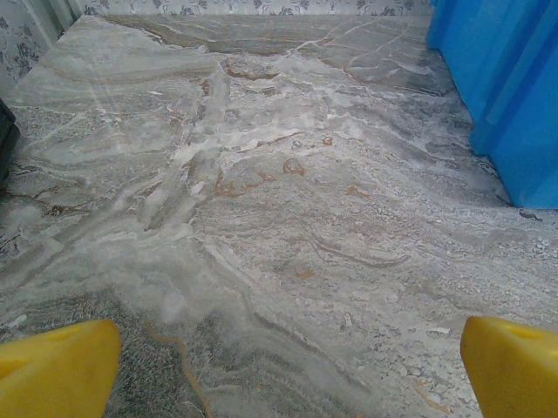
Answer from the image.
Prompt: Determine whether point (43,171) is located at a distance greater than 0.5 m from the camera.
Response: no

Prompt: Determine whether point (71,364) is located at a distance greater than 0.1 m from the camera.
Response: no

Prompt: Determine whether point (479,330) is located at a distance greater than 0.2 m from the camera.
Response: no

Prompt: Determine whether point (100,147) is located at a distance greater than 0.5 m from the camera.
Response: no

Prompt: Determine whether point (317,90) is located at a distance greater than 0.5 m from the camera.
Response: no

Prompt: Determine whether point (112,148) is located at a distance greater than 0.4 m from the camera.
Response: no

